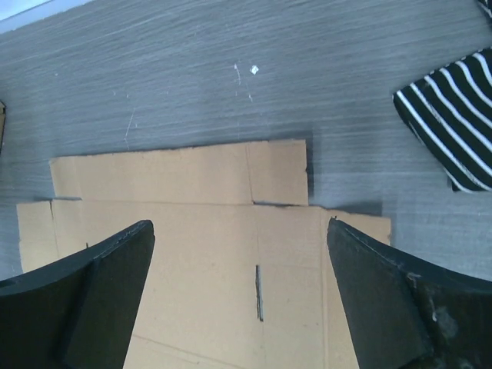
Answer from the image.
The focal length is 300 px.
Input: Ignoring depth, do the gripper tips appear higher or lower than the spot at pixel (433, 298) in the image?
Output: higher
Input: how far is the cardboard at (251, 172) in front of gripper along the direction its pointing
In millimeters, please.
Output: 112
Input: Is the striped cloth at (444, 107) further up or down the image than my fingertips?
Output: up
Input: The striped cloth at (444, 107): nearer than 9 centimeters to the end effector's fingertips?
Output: no
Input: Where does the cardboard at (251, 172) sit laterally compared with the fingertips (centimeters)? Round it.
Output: right: 1
